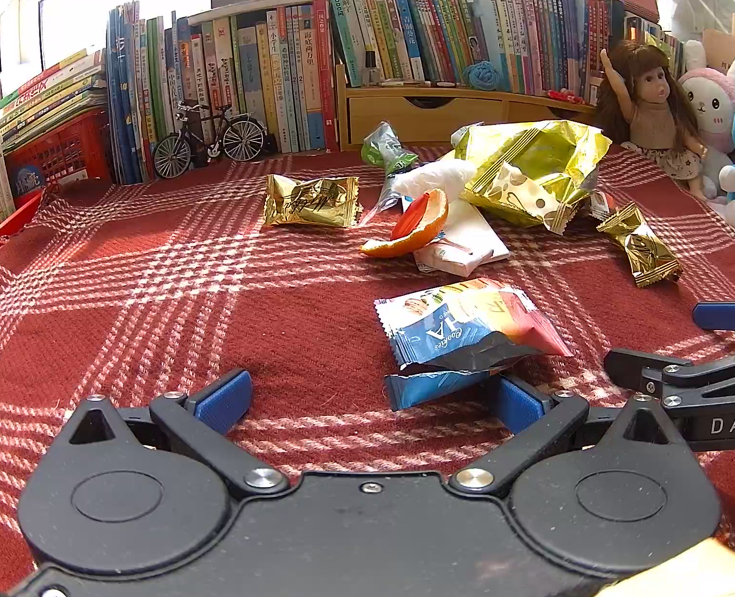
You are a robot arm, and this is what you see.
Q1. Find which of the green wrapper located at [386, 149] and the small gold wrapper located at [639, 245] lies farther from the camera.
(A) the small gold wrapper (B) the green wrapper
A1. (B)

Q2. Say which is nearer to the lens: the wooden drawer shelf located at [446, 110] or the red plaid cloth located at [229, 282].
(A) the wooden drawer shelf (B) the red plaid cloth
A2. (B)

Q3. How distant is the orange peel located at [412, 226] from the toy bicycle located at [207, 137]?
(A) 109 mm (B) 401 mm (C) 210 mm
A3. (B)

Q4. Distance of the orange peel located at [412, 226] from the lens?
(A) 217 mm (B) 467 mm (C) 101 mm (D) 1002 mm
A4. (A)

Q5. Please give distance of the spot at pixel [420, 192] from the green wrapper located at [386, 149].
(A) 11 mm (B) 109 mm (C) 24 mm (D) 51 mm
A5. (B)

Q6. Find the distance between the toy bicycle located at [207, 137] and the camera.
(A) 453 mm (B) 136 mm (C) 248 mm
A6. (A)

Q7. what depth is the spot at pixel [304, 335] at
(A) 81 mm (B) 382 mm (C) 37 mm (D) 175 mm
A7. (D)

Q8. what depth is the spot at pixel [205, 132] at
(A) 100 mm (B) 448 mm (C) 211 mm
A8. (B)

